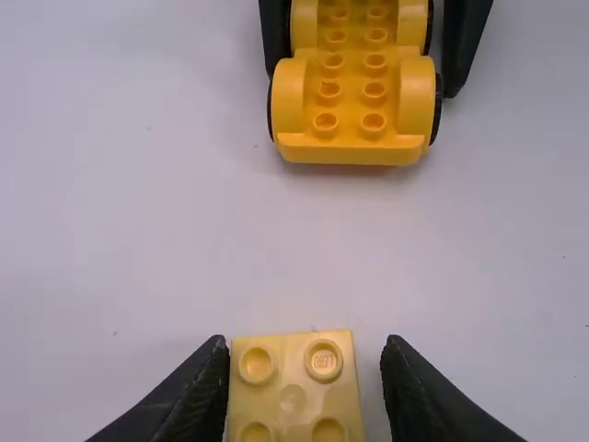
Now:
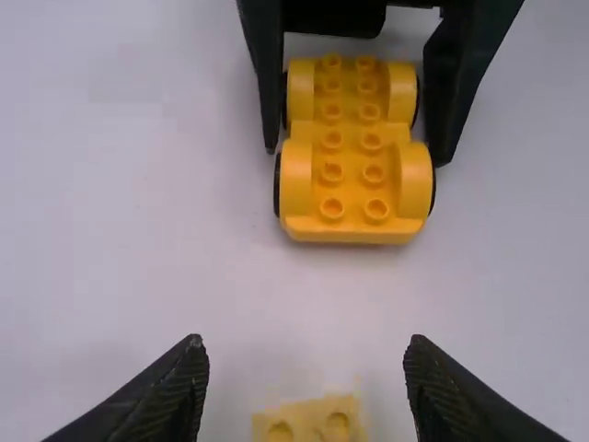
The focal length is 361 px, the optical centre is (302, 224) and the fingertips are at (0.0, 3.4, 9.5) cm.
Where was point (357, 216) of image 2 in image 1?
[352, 131]
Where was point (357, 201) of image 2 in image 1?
[353, 116]
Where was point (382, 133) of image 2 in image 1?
[387, 54]
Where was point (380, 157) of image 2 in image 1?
[383, 77]
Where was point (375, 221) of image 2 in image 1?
[370, 135]
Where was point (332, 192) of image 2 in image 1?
[328, 109]
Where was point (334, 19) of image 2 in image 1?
out of view
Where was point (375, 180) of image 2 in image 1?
[374, 96]
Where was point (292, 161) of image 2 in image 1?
[283, 76]
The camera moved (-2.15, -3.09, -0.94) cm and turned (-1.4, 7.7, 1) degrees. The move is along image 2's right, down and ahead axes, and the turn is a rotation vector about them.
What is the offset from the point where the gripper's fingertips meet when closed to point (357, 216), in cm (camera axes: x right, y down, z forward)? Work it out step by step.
In image 1: (352, 131)
Lens distortion: small
Without the rotation = (352, 131) rotated by (1.4, -7.7, -1) degrees = (302, 122)
Shift in y = 122 - 216 = -94 px
Pixels from centre = 122 - 224 = -102 px
Depth = (focal length * move down - pixels from centre * move ahead) / shift = (361 * (-3.09) - (-102) * (-0.94)) / (-94) = (-1115.49 - 95.88) / (-94) = -1211.37 / (-94) = 12.9 cm
Right of the camera = (x - centre x) * depth / focal length = (357 - 302) * 12.9 / 361 = 2.0 cm
Down from the camera = (y - centre y) * depth / focal length = (216 - 224) * 12.9 / 361 = -0.3 cm
Offset = (right, down, depth) - fingertips = (2.0, -0.3, 12.9) - (0.0, 3.4, 9.5) = (2.0, -3.7, 3.4) cm
Would closing now pinch that exact spot? no
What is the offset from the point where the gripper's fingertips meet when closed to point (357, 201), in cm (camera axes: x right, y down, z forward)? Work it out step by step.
In image 1: (353, 116)
Lens distortion: small
Without the rotation = (353, 116) rotated by (1.4, -7.7, -1) degrees = (302, 107)
Shift in y = 107 - 201 = -94 px
Pixels from centre = 107 - 224 = -117 px
Depth = (focal length * move down - pixels from centre * move ahead) / shift = (361 * (-3.09) - (-117) * (-0.94)) / (-94) = (-1115.49 - 109.98) / (-94) = -1225.47 / (-94) = 13.0 cm
Right of the camera = (x - centre x) * depth / focal length = (357 - 302) * 13.0 / 361 = 2.0 cm
Down from the camera = (y - centre y) * depth / focal length = (201 - 224) * 13.0 / 361 = -0.8 cm
Offset = (right, down, depth) - fingertips = (2.0, -0.8, 13.0) - (0.0, 3.4, 9.5) = (2.0, -4.2, 3.5) cm
Would closing now pinch that exact spot? no
